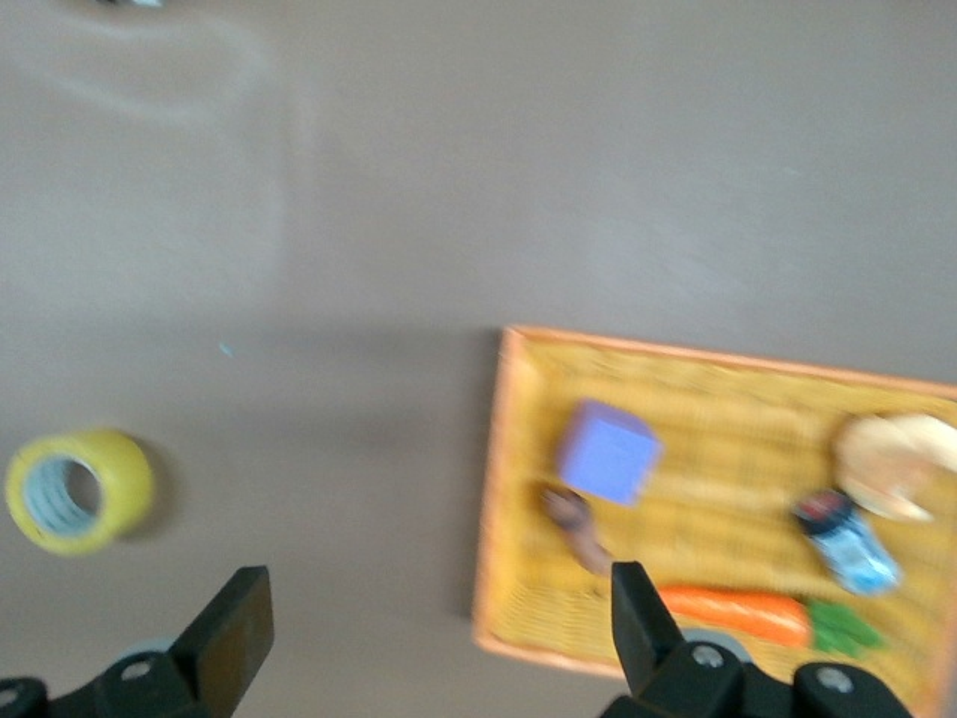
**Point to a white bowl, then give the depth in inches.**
I don't see a white bowl.

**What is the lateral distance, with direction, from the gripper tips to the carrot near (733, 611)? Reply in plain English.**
9.3 inches to the right.

